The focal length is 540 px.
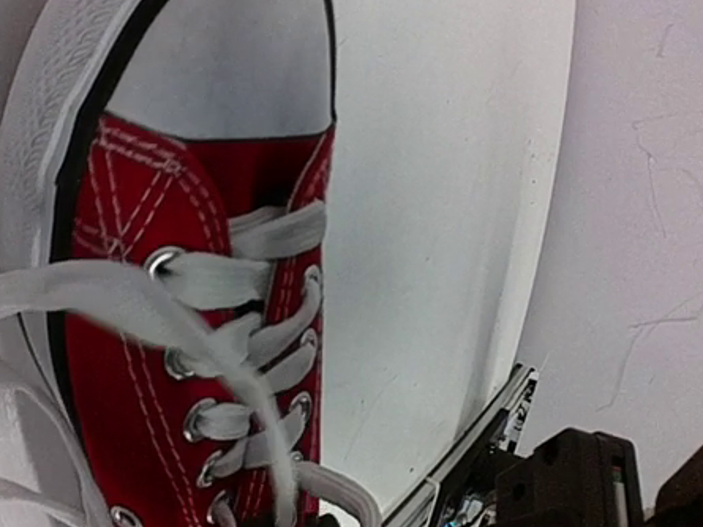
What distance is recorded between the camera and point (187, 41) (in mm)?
81

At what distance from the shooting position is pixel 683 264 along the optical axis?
567 millimetres

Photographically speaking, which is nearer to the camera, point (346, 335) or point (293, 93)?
point (293, 93)

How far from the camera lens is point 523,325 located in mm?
680

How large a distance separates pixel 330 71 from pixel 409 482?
1.248 ft

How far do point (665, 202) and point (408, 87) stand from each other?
18.76 inches

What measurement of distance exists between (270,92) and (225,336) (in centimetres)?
4.8

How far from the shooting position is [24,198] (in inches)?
3.15

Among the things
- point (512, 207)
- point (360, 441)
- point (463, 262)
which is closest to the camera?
point (360, 441)

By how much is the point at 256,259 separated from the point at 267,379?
2.8 centimetres

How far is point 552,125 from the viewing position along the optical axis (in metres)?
0.527

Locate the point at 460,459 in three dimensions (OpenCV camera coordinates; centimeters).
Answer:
(11.2, 19.6, 51.0)

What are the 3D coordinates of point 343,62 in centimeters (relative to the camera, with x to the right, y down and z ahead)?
(-0.2, -7.6, 19.3)

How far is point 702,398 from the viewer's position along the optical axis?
1.895 feet

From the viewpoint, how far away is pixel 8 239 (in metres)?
0.085

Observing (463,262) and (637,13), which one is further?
(637,13)

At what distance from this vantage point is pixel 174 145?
84 millimetres

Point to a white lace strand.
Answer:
[263,436]
